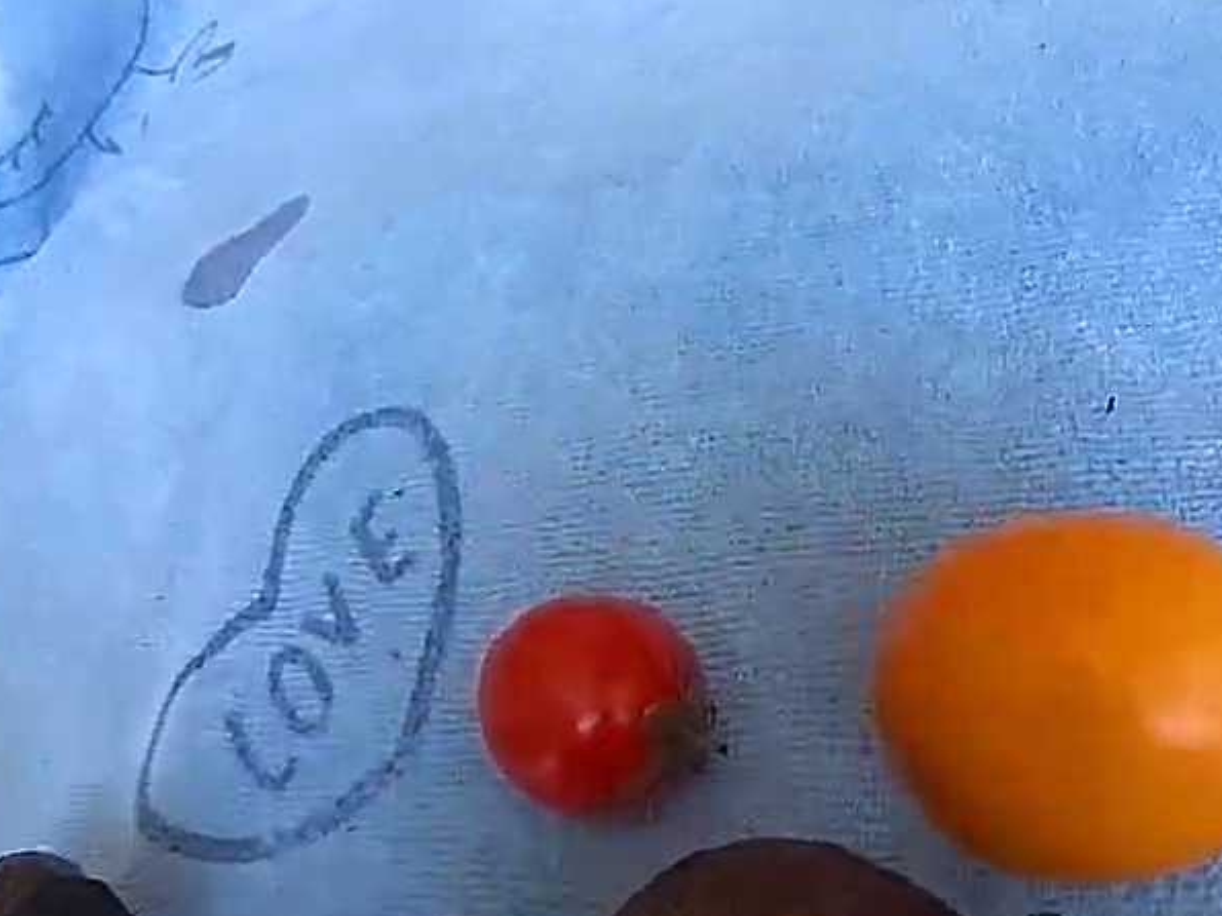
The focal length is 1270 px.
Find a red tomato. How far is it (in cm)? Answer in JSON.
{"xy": [592, 701], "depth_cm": 14.2}
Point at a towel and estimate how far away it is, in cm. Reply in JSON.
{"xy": [1173, 95], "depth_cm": 18.1}
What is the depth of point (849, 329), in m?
0.180
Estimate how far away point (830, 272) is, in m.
0.187
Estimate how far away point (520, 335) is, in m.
0.206
